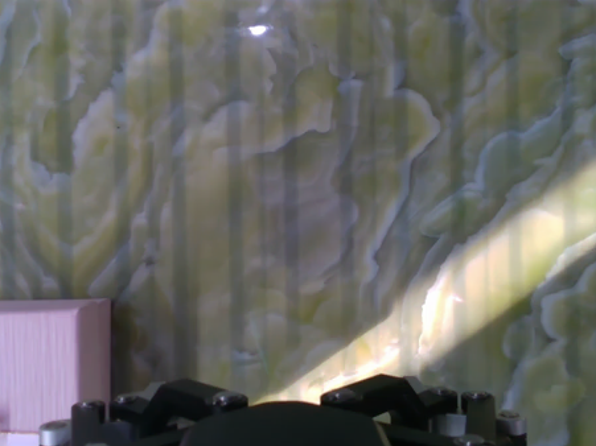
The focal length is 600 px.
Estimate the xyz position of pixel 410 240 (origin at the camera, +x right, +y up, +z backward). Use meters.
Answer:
(0.080, -0.013, -0.426)

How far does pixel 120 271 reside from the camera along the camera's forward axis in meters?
0.422

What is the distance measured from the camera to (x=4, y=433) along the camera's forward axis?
0.345 metres

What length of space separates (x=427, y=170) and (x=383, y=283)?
86 mm

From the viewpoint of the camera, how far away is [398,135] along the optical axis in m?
0.426

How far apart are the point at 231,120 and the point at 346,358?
0.188 metres

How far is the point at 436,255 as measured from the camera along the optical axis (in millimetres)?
427

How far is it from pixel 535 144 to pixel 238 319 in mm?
247

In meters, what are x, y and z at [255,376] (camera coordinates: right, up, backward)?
(-0.030, -0.109, -0.425)

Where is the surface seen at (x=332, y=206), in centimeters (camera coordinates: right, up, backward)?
(2.5, 1.2, -42.5)

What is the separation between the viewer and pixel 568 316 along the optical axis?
0.430m

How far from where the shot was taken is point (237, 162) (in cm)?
42.3

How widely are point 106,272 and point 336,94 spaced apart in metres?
0.206

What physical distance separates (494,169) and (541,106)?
0.056 meters

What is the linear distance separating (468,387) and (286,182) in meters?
0.195

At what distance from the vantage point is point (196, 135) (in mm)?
422

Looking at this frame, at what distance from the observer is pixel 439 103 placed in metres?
0.426

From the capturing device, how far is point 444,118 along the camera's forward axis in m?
0.426
